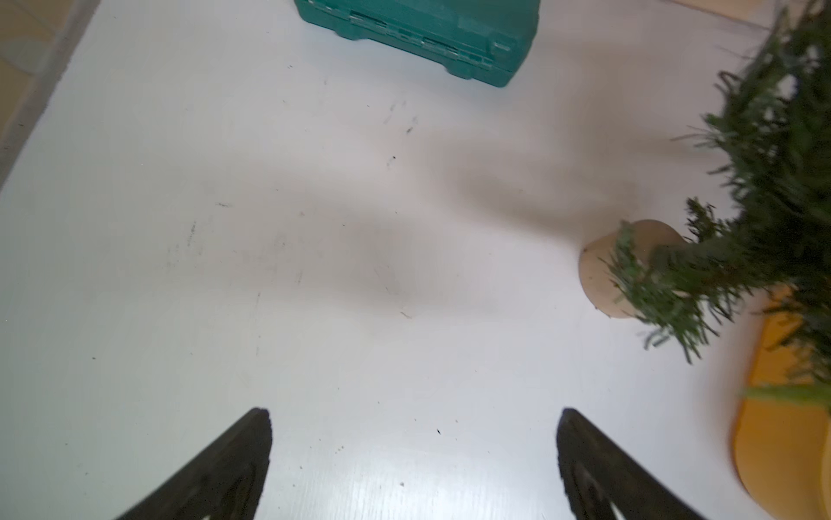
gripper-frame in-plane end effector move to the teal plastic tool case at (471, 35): Right: 5 centimetres and up: 14 centimetres
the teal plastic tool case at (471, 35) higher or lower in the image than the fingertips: Higher
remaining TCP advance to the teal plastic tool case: 27 centimetres
